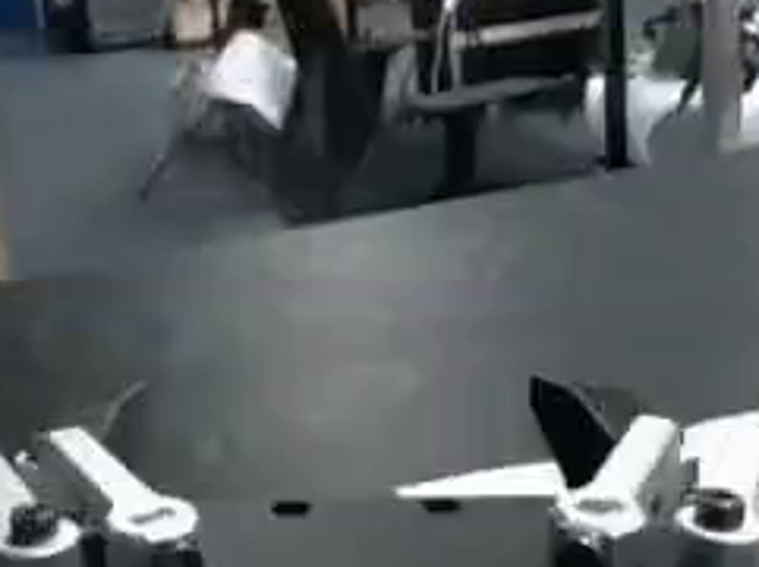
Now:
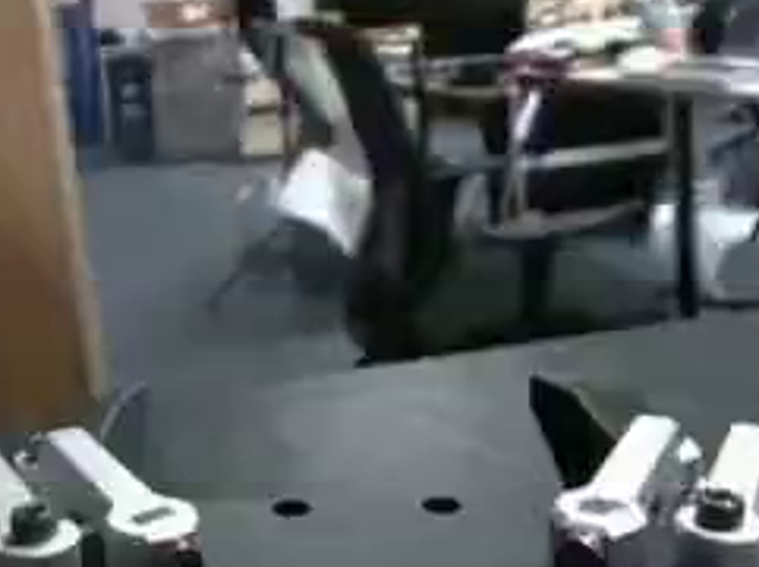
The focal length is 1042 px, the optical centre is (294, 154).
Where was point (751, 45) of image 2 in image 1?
out of view
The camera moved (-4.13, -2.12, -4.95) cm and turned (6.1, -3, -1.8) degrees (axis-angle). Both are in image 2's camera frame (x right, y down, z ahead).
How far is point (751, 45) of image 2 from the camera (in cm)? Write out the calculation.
In image 1: out of view, so can't triangulate
Depth: about 205.6 cm
